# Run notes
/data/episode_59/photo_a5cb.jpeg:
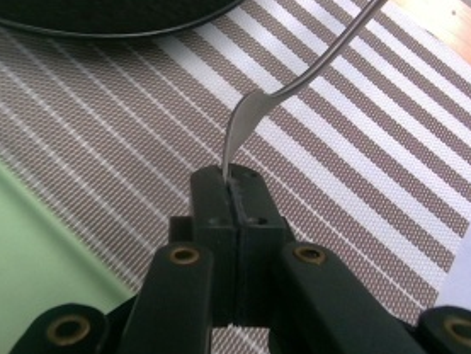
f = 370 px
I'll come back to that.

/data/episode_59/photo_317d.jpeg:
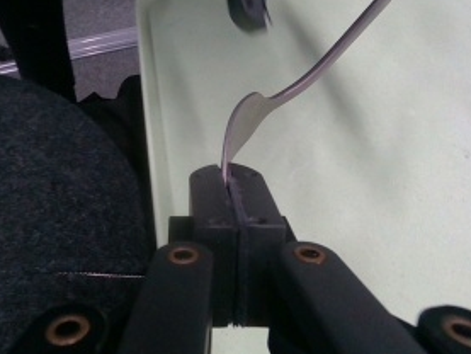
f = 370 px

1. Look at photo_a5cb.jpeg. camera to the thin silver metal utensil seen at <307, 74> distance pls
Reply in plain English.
Approximately 196 millimeters.
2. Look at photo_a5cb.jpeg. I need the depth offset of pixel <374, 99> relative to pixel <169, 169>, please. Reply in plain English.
Pixel <374, 99> sits 56 millimeters further back.
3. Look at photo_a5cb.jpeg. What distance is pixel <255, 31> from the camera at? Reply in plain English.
Roughly 201 millimeters.
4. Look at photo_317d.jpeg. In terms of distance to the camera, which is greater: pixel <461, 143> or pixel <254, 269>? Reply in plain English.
Pixel <461, 143> is the farther one.
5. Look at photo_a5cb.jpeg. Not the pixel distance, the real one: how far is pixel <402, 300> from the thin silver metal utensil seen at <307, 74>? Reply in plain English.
Estimated: 116 millimeters.
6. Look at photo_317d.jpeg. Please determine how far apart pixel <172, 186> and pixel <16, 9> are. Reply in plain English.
It comes to 289 millimeters.
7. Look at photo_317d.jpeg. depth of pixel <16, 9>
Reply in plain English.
It's about 350 millimeters away.
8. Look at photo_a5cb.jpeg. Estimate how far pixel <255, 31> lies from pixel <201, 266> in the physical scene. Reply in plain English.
About 163 millimeters apart.
